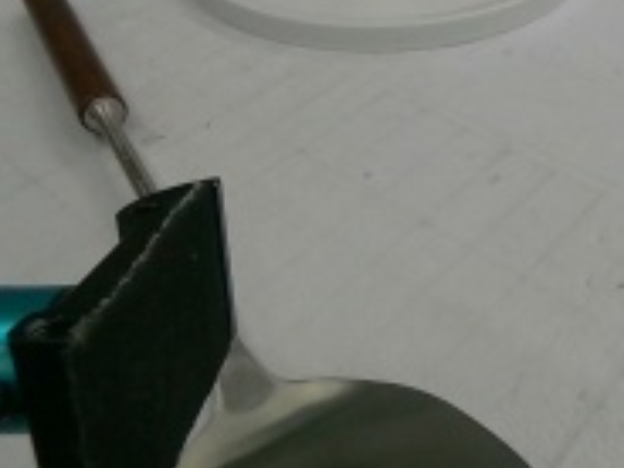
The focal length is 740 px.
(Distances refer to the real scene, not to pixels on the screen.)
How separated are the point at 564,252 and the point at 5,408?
181 millimetres

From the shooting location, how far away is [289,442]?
0.604ft

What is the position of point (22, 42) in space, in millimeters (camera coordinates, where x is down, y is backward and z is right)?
(-86, -346, -127)

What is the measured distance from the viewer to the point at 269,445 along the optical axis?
0.184 metres

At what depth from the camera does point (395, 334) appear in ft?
0.681

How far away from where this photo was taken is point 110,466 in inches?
2.89

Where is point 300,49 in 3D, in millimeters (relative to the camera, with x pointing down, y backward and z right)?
(-81, -322, -4)

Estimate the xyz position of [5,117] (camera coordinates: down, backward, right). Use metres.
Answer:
(-0.046, -0.304, -0.117)

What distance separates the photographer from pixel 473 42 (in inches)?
12.32

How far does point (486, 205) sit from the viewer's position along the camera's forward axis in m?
0.240

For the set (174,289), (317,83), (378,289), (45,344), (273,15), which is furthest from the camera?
(273,15)

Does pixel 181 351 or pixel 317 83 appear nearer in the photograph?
pixel 181 351

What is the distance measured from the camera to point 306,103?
0.958 feet

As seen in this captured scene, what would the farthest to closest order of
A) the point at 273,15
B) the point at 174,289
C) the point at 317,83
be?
1. the point at 273,15
2. the point at 317,83
3. the point at 174,289

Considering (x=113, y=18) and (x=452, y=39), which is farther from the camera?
(x=113, y=18)

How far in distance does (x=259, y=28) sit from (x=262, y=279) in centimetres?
14.6

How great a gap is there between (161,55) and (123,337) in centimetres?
26.9

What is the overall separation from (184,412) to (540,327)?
0.138 metres

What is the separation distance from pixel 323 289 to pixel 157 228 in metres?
0.139

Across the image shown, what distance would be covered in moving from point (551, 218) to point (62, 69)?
193 mm

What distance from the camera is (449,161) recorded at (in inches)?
10.14

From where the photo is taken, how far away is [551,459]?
0.575 ft

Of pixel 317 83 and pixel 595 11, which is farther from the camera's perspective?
pixel 595 11
